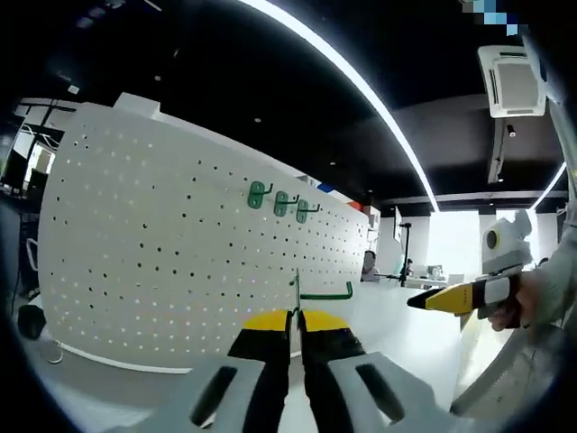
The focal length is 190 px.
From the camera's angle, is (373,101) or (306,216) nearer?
(306,216)

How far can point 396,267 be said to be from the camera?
6.762ft

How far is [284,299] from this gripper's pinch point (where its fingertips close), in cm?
22.9

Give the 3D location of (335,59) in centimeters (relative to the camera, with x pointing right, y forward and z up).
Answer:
(37.6, 117.6, 138.0)

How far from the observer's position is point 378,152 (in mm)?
3044

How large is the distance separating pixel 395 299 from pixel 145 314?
134.7 centimetres

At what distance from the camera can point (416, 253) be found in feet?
15.462

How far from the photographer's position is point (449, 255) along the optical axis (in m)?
3.990

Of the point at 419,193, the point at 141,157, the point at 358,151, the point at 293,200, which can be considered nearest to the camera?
the point at 141,157

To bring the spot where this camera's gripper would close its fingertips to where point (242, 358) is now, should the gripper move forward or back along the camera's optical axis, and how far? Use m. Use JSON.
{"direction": "back", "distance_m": 0.069}

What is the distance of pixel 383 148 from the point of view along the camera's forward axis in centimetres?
288.9

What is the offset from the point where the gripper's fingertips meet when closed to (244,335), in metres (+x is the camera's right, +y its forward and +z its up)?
(-0.019, -0.050, -0.002)

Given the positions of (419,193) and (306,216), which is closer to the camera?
(306,216)

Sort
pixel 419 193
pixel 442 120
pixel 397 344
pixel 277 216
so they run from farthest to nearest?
pixel 419 193, pixel 442 120, pixel 397 344, pixel 277 216

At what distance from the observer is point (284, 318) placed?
0.092 meters

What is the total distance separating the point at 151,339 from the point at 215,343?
107mm

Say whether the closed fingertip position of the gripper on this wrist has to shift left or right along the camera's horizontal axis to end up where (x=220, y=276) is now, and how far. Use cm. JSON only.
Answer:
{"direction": "left", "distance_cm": 10.2}

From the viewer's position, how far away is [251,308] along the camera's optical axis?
0.945 feet

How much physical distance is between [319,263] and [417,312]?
779mm

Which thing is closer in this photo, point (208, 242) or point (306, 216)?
point (208, 242)

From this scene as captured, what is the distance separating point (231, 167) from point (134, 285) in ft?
0.724

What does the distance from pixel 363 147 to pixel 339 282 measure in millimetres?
3131

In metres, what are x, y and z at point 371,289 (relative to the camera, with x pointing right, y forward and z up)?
(0.685, 1.466, -0.588)

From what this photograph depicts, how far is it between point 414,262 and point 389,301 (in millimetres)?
4727

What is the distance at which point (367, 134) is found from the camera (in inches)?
104.28

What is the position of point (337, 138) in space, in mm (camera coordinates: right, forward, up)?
(743, 2857, 1340)

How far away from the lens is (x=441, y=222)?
4479mm
